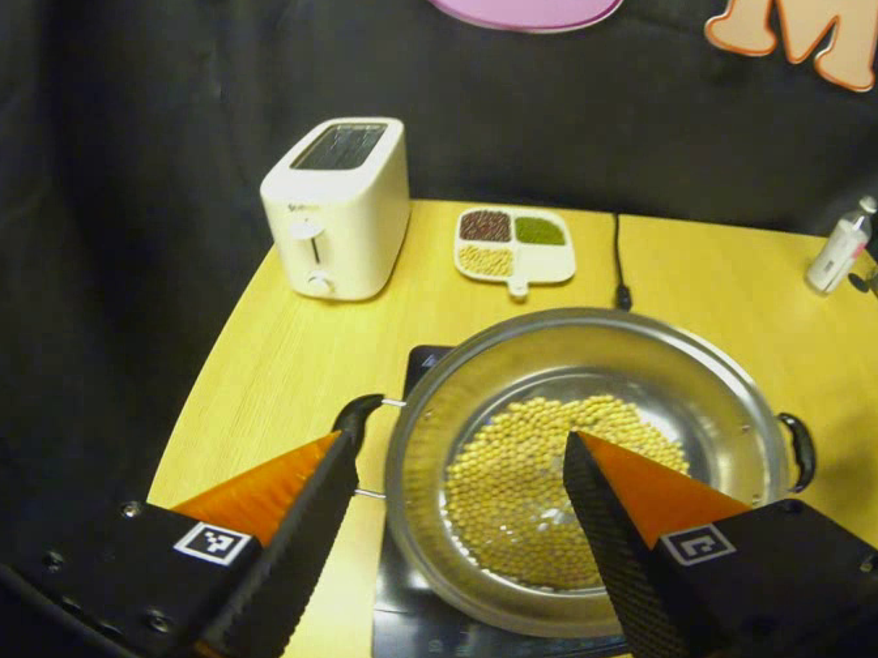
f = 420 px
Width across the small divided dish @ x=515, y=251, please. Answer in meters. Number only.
0.160
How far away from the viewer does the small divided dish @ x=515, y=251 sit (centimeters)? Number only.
54.1
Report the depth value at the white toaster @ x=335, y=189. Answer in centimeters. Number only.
37.3
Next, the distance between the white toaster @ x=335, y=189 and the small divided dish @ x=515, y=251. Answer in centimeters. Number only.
25.9
